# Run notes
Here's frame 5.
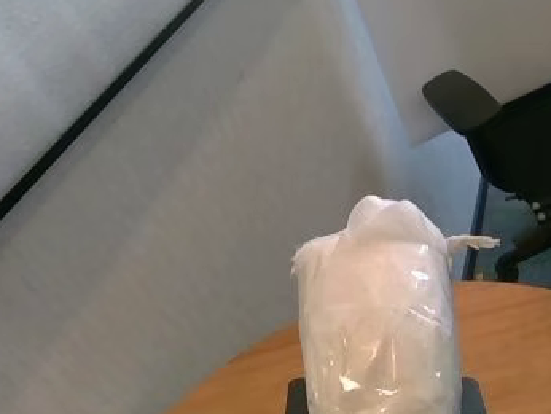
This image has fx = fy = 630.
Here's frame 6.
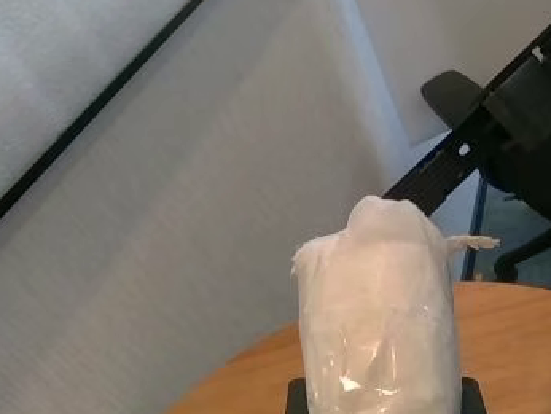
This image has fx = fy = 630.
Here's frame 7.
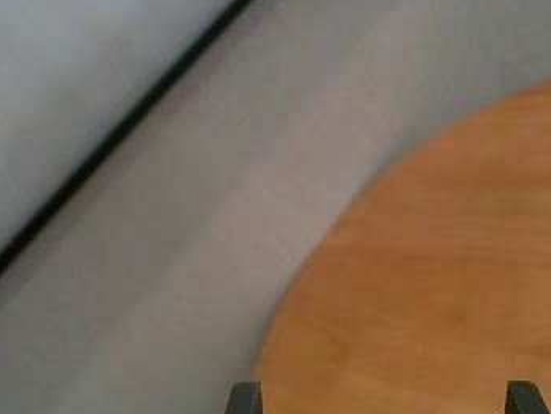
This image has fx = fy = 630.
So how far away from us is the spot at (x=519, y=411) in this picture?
Depth: 146 millimetres.
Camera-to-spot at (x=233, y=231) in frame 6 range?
826 millimetres.
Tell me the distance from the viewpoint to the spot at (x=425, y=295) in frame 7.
535 millimetres from the camera.
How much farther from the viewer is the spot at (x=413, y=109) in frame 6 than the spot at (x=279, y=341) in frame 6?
Roughly 665 millimetres.
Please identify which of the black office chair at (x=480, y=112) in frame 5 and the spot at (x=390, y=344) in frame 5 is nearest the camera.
That's the spot at (x=390, y=344) in frame 5.
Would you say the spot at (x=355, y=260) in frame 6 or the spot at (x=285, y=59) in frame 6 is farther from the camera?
My answer is the spot at (x=285, y=59) in frame 6.
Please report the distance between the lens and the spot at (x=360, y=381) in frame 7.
Roughly 521 millimetres.
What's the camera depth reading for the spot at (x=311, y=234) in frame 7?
Maybe 661 millimetres.
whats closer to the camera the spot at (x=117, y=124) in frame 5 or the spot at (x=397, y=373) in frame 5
The closer one is the spot at (x=397, y=373) in frame 5.
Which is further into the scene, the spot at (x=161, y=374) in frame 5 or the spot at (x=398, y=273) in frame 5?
The spot at (x=161, y=374) in frame 5.
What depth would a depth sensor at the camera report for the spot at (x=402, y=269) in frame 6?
It's roughly 156 millimetres from the lens.
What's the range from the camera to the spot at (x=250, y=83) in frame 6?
The spot at (x=250, y=83) in frame 6 sits about 902 millimetres away.
